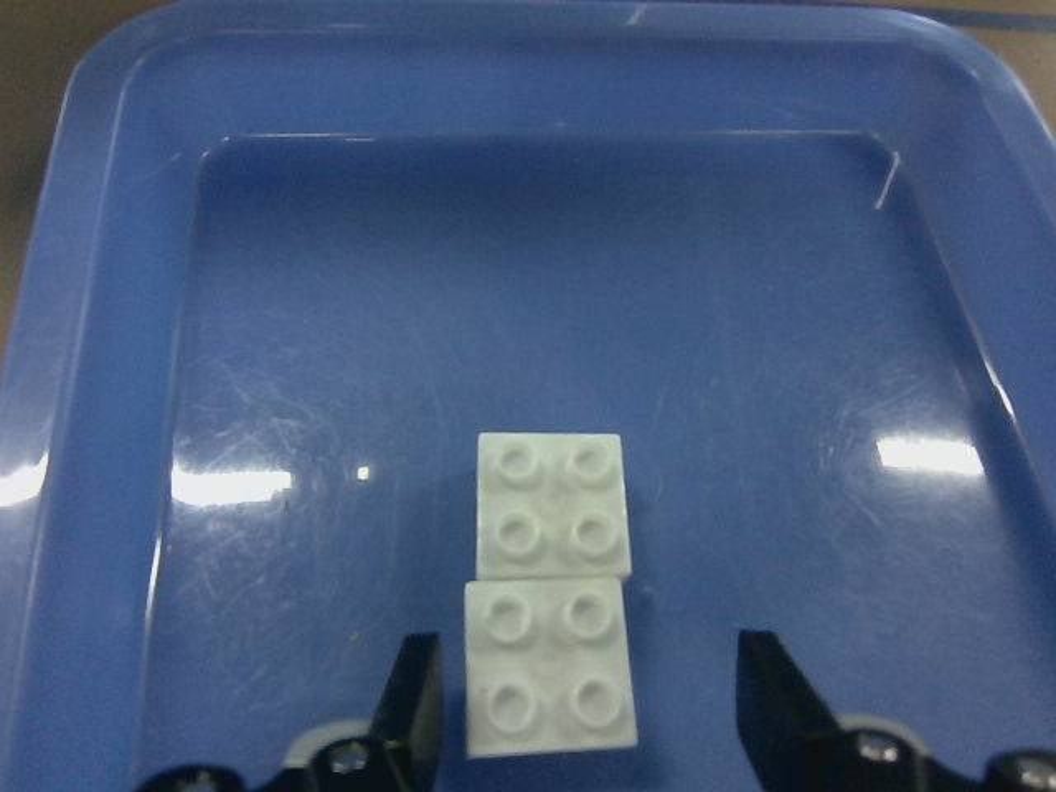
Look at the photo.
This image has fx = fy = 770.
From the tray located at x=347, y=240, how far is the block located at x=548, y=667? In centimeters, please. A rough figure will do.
Roughly 13 cm.
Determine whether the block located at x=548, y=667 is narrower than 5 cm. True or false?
True.
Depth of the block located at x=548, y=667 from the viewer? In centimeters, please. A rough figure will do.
Roughly 15 cm.
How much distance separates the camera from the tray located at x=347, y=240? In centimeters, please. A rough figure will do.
Roughly 21 cm.
